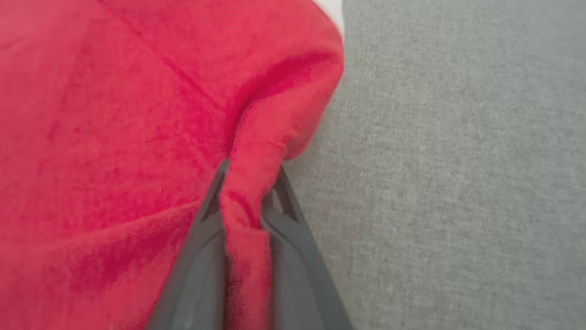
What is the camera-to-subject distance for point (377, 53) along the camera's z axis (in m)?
0.186

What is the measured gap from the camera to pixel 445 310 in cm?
11.7

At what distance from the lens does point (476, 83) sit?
17.5 cm

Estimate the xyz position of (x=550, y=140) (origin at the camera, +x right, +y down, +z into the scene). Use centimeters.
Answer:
(10.9, -1.0, 15.6)

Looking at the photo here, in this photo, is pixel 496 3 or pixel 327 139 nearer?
pixel 327 139

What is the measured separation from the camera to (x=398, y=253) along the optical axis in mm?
126

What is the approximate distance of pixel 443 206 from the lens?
5.38 inches

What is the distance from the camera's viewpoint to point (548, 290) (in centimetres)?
12.1

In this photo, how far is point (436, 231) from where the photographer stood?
131 mm

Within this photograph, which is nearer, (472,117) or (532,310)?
(532,310)

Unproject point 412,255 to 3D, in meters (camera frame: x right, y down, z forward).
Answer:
(0.041, 0.031, 0.126)

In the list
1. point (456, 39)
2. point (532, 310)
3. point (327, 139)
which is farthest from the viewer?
point (456, 39)

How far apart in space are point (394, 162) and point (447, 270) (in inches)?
1.77

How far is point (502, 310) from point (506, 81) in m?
0.111

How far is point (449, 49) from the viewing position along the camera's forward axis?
19.0 cm

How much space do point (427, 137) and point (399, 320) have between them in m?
0.076

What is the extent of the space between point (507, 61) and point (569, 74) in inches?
1.17

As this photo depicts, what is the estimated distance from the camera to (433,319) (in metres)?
0.115

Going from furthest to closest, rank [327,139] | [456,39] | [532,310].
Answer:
[456,39] > [327,139] > [532,310]

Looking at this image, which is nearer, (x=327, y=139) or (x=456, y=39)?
(x=327, y=139)

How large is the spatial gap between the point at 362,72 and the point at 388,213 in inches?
3.03

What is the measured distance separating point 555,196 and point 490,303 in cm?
5.4

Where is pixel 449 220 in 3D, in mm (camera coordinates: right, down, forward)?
(57, 20, 134)
